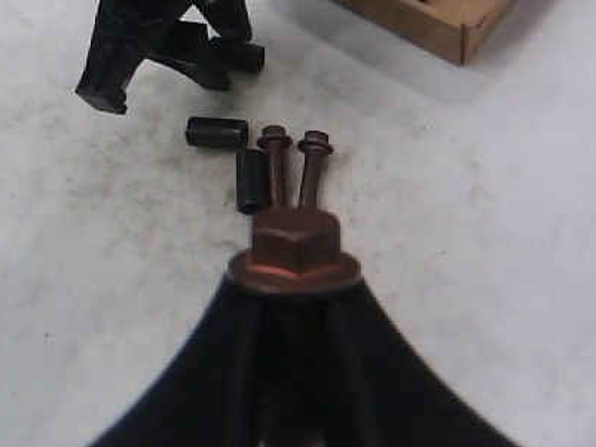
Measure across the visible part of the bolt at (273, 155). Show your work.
Real span ≈ 3.9 cm
Edge pixels: (270, 190), (276, 125)
Span in the image = √((276 - 270)² + (190 - 125)²) = 65 px
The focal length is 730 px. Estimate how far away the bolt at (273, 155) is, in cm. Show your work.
Distance = focal length × real span / span in the image = 730 × 3.9 / 65 = 43.8 cm
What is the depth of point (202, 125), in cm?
42.9
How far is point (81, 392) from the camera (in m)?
0.375
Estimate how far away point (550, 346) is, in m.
0.353
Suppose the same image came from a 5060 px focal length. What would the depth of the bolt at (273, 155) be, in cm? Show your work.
Distance = focal length × real span / span in the image = 5060 × 3.9 / 65 = 303.6 cm
